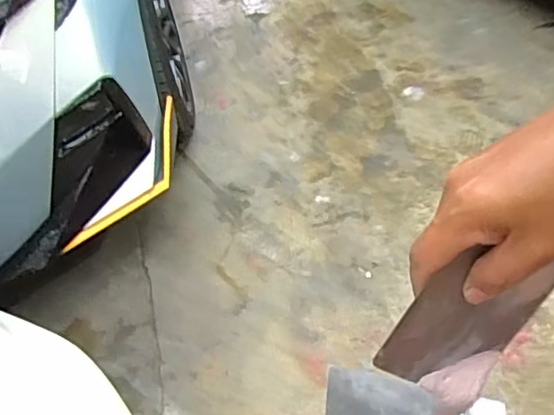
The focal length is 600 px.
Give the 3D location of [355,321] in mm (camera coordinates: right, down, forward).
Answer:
(205, 299, 1551)

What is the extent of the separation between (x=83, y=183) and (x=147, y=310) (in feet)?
1.36

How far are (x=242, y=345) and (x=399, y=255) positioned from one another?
0.50 metres

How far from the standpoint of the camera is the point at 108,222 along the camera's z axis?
5.242 feet

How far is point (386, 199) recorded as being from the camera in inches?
72.93

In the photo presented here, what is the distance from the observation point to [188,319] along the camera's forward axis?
164.1 cm

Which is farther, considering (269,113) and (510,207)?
(269,113)

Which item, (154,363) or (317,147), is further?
(317,147)

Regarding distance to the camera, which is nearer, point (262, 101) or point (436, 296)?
point (436, 296)

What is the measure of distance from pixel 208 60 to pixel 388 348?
2468 mm

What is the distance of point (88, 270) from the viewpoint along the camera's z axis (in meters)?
1.75

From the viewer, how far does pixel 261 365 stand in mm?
1515

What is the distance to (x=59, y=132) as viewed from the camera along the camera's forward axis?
4.617 ft

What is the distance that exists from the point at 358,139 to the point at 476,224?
5.735ft

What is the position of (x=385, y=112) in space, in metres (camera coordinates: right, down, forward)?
(0.387, -0.339, 2.153)

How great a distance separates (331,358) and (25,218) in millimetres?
844

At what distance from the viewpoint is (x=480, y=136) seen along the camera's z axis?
6.552 feet

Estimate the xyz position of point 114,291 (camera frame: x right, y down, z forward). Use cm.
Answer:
(-47.4, 24.4, 171.2)

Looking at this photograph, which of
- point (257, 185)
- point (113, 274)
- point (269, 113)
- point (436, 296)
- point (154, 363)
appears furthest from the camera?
point (269, 113)

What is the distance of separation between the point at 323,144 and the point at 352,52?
61.8cm

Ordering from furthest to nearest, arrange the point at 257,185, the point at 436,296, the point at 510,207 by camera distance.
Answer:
the point at 257,185, the point at 436,296, the point at 510,207

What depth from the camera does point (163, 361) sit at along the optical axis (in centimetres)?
153.4

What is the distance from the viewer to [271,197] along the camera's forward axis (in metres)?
1.93
